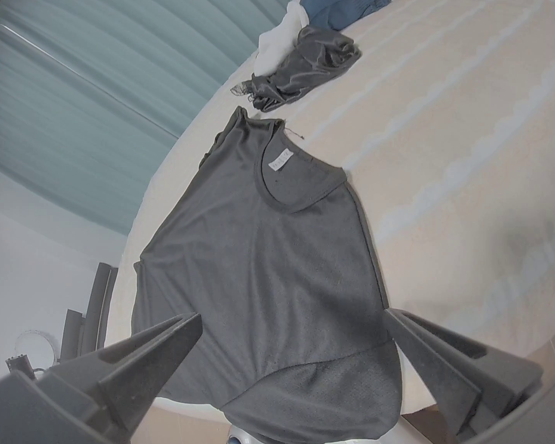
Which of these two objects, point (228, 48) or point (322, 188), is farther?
point (228, 48)

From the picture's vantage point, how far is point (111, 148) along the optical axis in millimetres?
1463

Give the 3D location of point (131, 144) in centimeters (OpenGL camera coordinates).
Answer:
(-133.3, 68.2, -150.0)

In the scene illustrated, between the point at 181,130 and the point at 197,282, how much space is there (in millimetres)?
1691

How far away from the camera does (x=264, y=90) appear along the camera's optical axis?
32.3 cm

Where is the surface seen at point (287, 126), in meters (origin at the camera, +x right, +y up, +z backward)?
(0.015, 0.144, -0.281)

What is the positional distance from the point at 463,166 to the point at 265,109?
343mm

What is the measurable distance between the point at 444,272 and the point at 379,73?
0.237 meters

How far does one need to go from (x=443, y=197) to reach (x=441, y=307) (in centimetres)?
7.1

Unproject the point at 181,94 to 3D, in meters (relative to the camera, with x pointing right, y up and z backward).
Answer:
(-0.765, 0.987, -1.315)

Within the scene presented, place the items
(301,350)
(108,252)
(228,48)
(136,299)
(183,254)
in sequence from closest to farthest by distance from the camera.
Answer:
(301,350)
(183,254)
(136,299)
(228,48)
(108,252)

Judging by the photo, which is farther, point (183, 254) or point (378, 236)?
point (183, 254)

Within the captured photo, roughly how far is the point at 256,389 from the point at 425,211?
18.8 cm

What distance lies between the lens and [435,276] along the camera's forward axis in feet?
0.316

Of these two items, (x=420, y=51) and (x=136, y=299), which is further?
(x=136, y=299)

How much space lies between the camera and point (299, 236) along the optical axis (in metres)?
0.177

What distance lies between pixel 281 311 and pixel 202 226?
225 millimetres

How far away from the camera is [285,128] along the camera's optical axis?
0.284 meters

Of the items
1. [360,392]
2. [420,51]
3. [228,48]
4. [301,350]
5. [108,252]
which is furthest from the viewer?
[108,252]

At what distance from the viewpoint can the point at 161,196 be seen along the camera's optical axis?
29.59 inches

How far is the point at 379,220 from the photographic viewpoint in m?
0.135

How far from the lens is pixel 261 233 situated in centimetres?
21.8

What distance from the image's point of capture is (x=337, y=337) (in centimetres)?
11.7
